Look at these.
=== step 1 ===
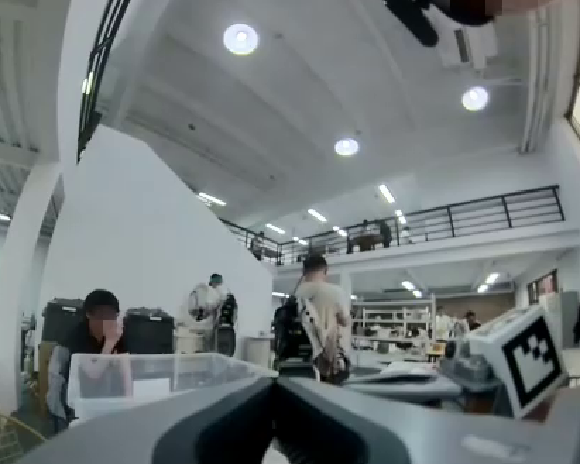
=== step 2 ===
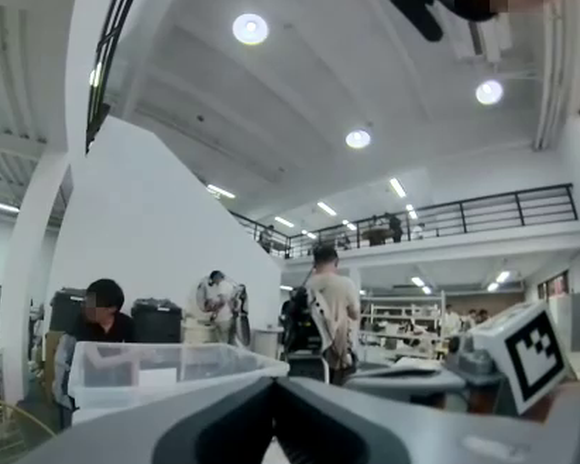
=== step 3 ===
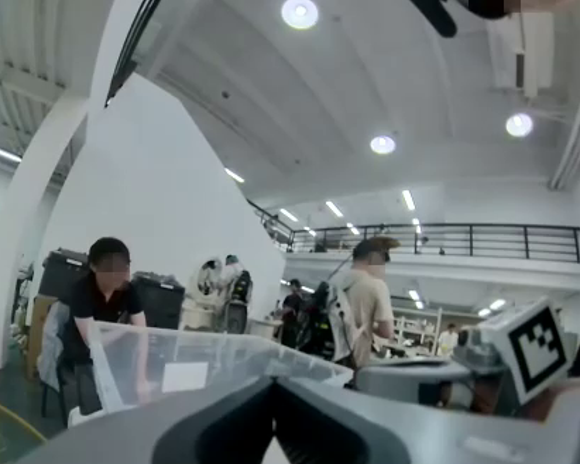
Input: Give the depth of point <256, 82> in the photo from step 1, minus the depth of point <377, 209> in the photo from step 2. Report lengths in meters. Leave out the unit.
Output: -4.05
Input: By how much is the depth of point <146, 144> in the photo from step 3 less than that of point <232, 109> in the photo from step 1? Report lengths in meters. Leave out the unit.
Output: 2.91
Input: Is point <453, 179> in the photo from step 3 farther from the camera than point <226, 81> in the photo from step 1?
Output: yep
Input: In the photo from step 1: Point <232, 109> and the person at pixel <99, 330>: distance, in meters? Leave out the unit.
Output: 6.01
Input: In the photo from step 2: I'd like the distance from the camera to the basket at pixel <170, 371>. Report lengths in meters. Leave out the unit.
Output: 0.64
